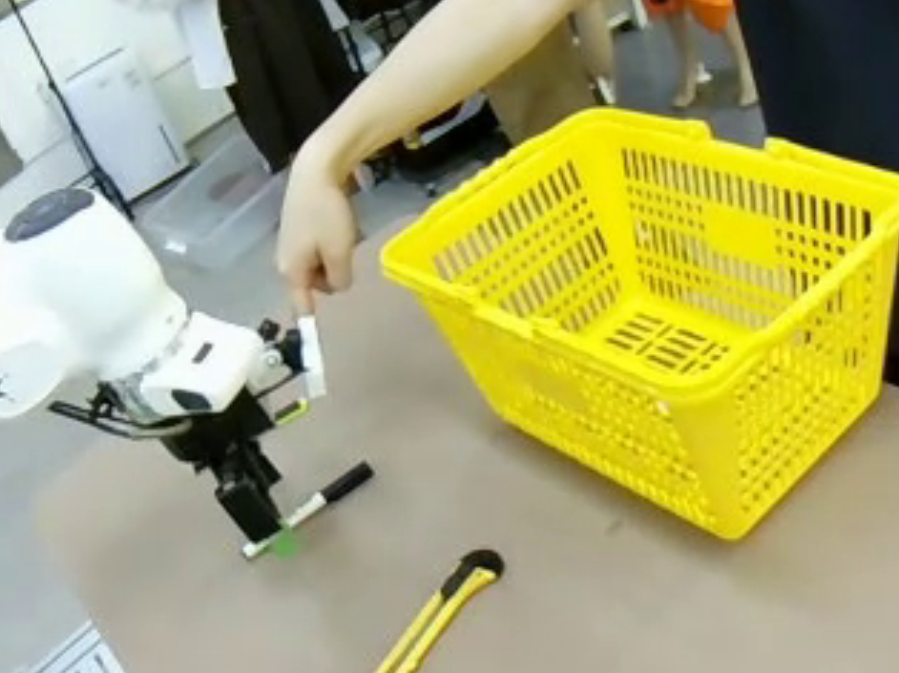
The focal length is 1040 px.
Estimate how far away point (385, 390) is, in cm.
99.5
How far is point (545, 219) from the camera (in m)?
0.882
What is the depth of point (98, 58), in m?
3.685
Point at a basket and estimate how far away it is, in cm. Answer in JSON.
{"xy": [662, 296], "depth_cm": 95.4}
